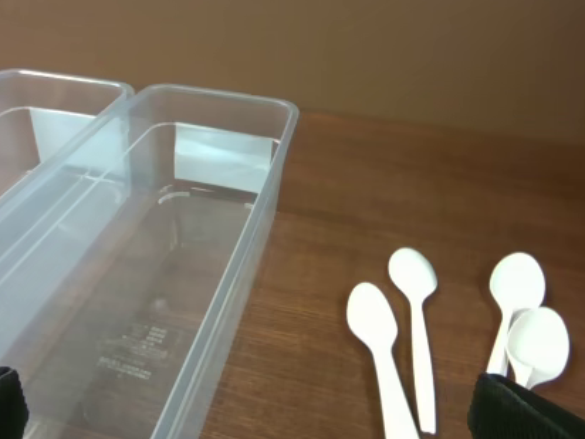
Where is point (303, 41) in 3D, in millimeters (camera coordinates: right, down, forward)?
(12, -217, 570)

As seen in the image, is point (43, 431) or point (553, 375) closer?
point (43, 431)

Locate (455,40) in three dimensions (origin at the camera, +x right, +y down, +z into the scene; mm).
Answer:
(186, -207, 553)

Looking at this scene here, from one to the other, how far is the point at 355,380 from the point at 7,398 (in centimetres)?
24.0

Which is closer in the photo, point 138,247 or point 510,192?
point 138,247

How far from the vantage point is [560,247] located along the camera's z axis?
432 mm

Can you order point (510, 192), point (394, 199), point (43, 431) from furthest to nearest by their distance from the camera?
point (510, 192) → point (394, 199) → point (43, 431)

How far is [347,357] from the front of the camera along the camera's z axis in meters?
0.31

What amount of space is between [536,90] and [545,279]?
28.7cm

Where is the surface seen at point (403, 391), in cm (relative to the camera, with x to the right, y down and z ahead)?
(6.8, 10.7, 29.2)

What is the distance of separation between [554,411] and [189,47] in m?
0.59

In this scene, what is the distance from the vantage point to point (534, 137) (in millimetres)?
612

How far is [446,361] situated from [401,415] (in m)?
0.06

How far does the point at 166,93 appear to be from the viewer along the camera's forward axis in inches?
14.87

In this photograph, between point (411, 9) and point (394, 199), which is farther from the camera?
point (411, 9)

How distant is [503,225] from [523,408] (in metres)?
0.40

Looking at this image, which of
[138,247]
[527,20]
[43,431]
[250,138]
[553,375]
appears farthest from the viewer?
[527,20]

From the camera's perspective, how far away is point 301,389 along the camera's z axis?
0.928 ft

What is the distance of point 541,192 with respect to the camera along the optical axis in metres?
0.51

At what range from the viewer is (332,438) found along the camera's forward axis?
26.1cm

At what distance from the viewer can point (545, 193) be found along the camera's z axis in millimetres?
507

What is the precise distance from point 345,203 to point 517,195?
186mm

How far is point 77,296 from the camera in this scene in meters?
0.32
